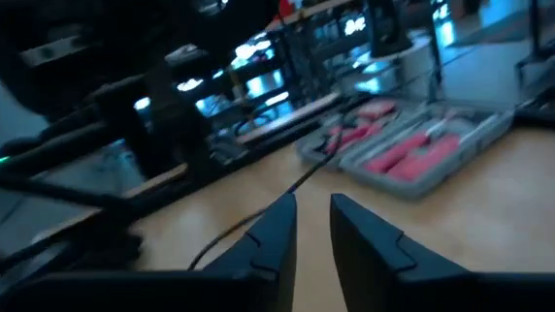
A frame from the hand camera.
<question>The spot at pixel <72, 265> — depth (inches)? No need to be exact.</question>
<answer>About 17 in</answer>
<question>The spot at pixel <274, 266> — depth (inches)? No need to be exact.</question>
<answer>About 2 in</answer>
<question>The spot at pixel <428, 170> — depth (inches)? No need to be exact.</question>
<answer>About 13 in</answer>
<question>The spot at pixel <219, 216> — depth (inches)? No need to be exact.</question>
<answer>About 18 in</answer>
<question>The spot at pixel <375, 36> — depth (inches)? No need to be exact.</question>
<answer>About 65 in</answer>
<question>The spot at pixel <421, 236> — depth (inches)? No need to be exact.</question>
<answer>About 11 in</answer>
